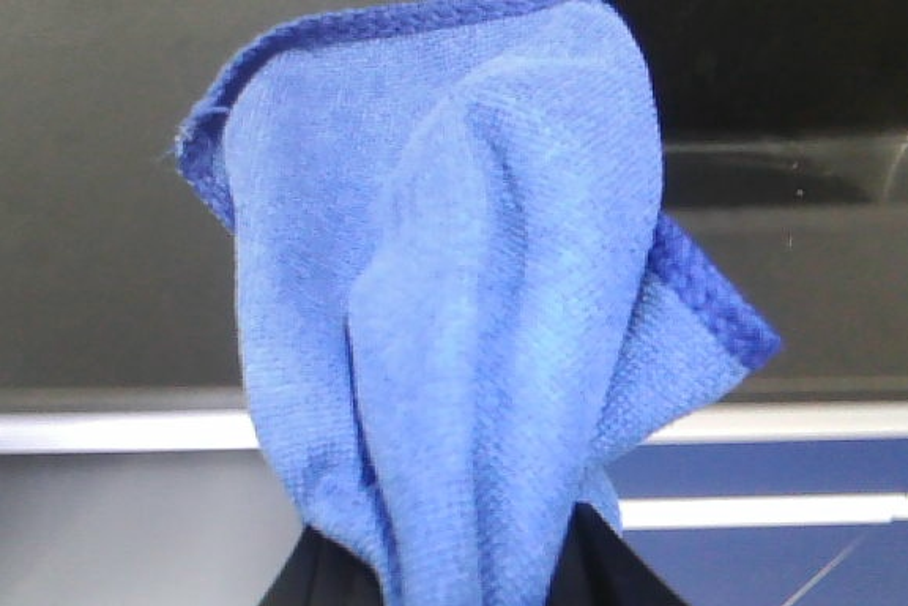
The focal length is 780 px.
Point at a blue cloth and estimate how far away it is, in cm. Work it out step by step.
Pixel: (478, 311)
Endpoints: (266, 451), (692, 246)
Apparent span = √((692 − 266)² + (451 − 246)²) = 473 px
Physical span ≈ 6.9 cm
Distance from the camera = focal length × physical span ÷ apparent span = 780 × 6.9 ÷ 473 = 11.4 cm
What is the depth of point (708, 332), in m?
0.12
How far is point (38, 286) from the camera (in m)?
0.48
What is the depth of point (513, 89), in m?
0.12
